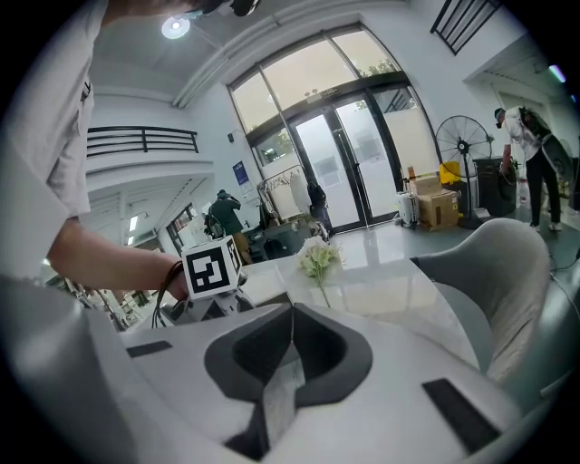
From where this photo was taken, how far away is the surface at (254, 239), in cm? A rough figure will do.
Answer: It's roughly 271 cm from the lens.
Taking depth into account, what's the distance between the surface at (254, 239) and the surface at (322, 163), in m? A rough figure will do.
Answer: About 2.00 m apart.
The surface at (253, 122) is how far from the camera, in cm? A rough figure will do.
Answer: It's about 243 cm away.
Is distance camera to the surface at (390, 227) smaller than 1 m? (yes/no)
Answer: no
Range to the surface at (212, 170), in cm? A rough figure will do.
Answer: About 281 cm.
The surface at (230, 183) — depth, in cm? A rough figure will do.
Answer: Estimated at 279 cm.
